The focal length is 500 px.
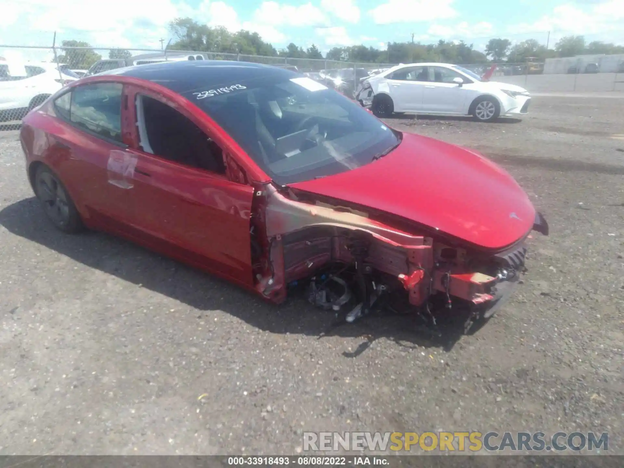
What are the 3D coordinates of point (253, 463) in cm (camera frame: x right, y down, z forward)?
(-28, 109, 237)

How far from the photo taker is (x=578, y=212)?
5.39 meters

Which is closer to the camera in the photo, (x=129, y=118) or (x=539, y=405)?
(x=539, y=405)

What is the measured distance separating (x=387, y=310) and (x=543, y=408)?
46.3 inches

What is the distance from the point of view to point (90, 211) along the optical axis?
174 inches

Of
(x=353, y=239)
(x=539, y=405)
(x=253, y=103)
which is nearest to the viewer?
(x=539, y=405)

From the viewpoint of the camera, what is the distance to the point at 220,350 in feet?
10.4

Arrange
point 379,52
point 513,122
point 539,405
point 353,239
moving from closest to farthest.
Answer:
point 539,405, point 353,239, point 513,122, point 379,52

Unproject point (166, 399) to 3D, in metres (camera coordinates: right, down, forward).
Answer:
(-0.81, 0.92, 2.79)

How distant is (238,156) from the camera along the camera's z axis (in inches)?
132

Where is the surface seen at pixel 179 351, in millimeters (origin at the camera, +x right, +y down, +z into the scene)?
(-844, 750, 3184)

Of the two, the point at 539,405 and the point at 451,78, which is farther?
the point at 451,78

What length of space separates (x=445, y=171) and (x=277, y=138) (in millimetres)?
1247

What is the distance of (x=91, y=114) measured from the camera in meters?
4.36

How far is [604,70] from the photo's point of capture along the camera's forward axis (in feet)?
143

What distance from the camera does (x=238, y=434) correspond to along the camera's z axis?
253 centimetres

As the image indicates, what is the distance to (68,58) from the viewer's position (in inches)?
492

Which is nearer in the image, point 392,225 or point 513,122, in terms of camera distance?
point 392,225

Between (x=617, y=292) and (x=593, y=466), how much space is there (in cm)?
181

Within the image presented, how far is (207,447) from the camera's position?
246 centimetres

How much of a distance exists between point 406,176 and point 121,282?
7.95 ft

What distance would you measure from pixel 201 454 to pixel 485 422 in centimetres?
143

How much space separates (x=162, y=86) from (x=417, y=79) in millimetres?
10789
